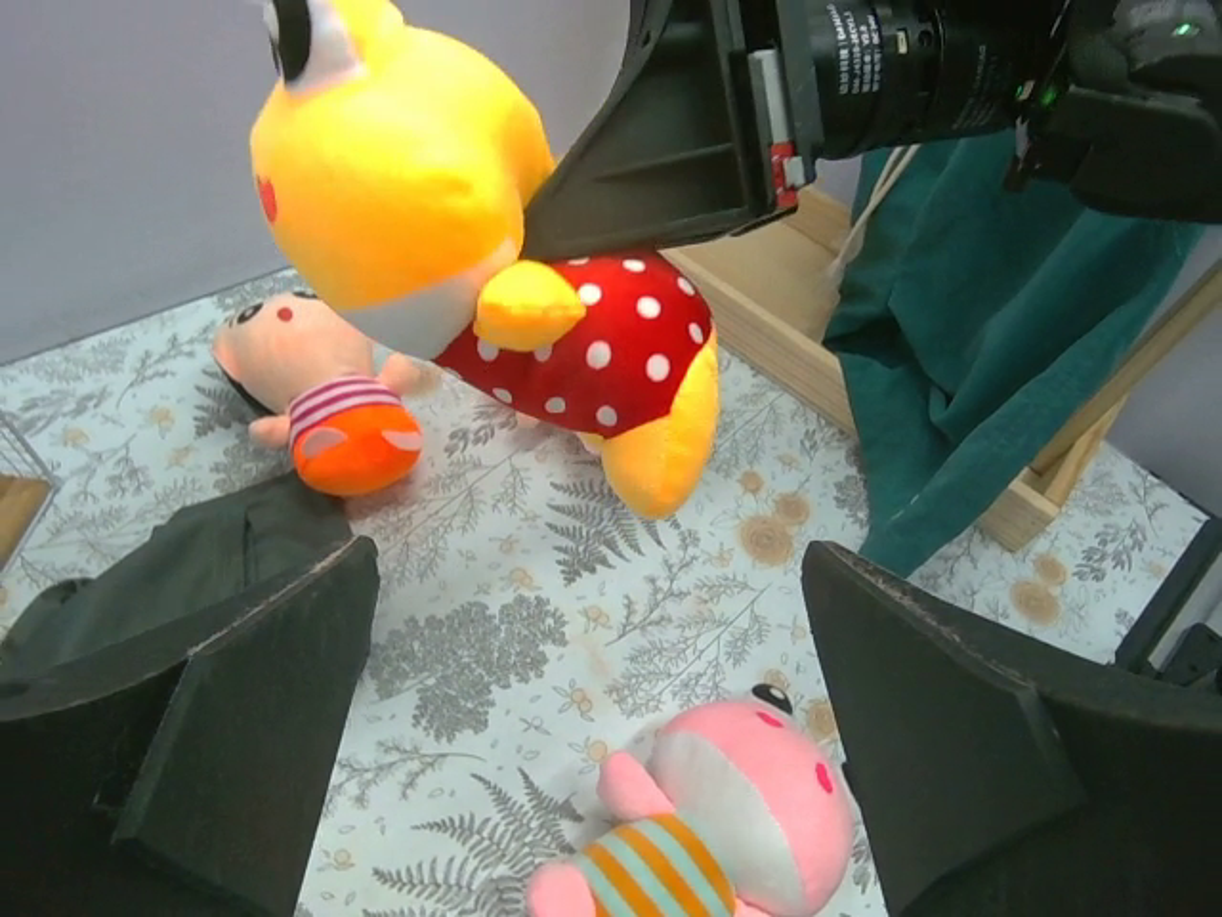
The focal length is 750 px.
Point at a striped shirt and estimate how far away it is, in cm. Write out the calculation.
Pixel: (652, 868)
Edge pixels: (577, 866), (718, 866)
Size in the image = 718 - 577 = 141 px
Actual size ≈ 7.1 cm
Distance = focal length · actual size / size in the image = 750 · 7.1 / 141 = 37.8 cm
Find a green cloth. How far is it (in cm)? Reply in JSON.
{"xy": [1028, 329], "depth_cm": 46.4}
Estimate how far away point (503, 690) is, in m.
0.479
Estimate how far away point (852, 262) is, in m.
0.664
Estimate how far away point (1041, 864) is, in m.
0.072
